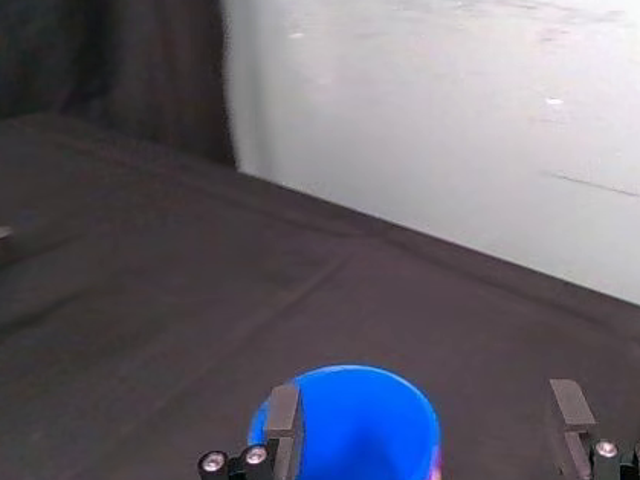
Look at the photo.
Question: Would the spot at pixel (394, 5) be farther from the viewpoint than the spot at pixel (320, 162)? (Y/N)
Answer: N

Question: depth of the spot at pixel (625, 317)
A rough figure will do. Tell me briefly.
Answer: The distance from the camera to the spot at pixel (625, 317) is 39 cm.

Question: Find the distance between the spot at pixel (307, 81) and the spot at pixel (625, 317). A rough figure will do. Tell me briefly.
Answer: The distance from the spot at pixel (307, 81) to the spot at pixel (625, 317) is 63 cm.

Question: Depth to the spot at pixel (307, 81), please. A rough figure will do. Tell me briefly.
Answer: Looking through the camera, the spot at pixel (307, 81) is about 90 cm away.

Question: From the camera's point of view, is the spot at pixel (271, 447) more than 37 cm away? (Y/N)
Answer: N

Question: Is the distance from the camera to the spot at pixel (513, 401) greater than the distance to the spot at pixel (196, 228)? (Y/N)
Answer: N

